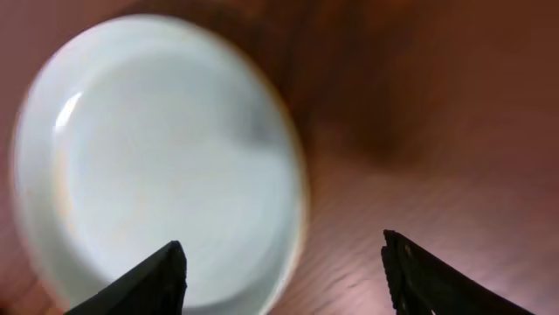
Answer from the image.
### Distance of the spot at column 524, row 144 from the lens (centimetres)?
11.9 cm

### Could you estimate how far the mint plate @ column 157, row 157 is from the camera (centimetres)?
18.3 cm

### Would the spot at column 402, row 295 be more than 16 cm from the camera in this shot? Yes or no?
no

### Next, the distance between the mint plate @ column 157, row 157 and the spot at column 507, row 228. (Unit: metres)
0.192 m

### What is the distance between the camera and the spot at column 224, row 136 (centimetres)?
16.5 cm

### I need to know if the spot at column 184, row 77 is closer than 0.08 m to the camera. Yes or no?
no

